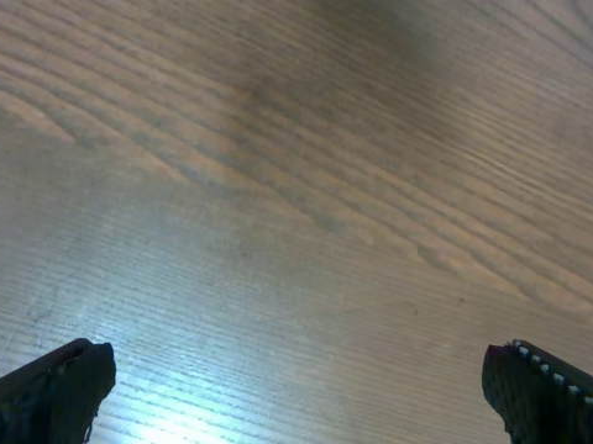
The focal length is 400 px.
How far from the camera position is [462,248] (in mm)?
299

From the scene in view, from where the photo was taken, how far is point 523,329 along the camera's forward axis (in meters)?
0.311

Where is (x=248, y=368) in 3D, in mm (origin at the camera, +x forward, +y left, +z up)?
(273, 32, -99)

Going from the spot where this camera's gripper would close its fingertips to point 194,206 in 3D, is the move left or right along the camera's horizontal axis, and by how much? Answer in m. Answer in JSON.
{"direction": "left", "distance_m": 0.067}

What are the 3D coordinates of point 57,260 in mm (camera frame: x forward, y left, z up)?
(249, 148, -24)

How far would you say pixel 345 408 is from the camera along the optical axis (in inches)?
11.28

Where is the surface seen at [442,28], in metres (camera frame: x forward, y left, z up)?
(0.290, -0.107, 0.141)

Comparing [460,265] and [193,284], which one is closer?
[193,284]

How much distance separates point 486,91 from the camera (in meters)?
0.298

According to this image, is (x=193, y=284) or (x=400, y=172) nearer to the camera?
(x=193, y=284)

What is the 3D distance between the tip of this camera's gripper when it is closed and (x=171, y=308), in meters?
0.187

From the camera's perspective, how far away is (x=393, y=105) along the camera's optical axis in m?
0.285

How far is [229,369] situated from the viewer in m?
0.270

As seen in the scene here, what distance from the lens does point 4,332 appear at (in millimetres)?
245

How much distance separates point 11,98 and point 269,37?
6.41 inches

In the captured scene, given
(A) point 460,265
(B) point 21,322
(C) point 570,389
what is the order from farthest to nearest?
(A) point 460,265, (B) point 21,322, (C) point 570,389

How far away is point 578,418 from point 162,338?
24.1 cm

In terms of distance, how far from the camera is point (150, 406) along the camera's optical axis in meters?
0.262

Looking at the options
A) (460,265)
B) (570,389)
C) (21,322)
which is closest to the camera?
(570,389)

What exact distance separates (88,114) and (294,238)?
0.499 feet

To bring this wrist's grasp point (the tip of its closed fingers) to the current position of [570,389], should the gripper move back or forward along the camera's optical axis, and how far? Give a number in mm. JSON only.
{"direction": "back", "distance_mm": 24}

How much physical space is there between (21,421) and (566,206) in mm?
362

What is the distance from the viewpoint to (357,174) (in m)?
0.282

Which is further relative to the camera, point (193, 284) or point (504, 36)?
point (504, 36)

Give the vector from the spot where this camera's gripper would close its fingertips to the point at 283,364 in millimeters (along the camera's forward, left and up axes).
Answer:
(182, 9, -65)

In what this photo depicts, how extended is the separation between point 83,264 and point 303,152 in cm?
15.8

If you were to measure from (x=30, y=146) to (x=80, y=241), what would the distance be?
0.064 m
